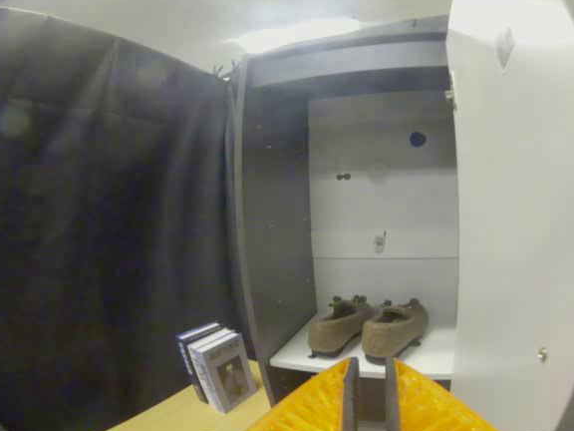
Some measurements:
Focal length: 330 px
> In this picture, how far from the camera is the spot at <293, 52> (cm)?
Roughly 55.4 centimeters
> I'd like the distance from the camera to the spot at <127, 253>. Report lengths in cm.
Roughly 95.2 centimeters
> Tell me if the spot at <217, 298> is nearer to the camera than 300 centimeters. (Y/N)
Y
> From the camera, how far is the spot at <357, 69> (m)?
Roughly 0.505 meters
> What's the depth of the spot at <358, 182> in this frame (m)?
Roughly 0.747 meters
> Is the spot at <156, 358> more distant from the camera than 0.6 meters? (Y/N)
Y
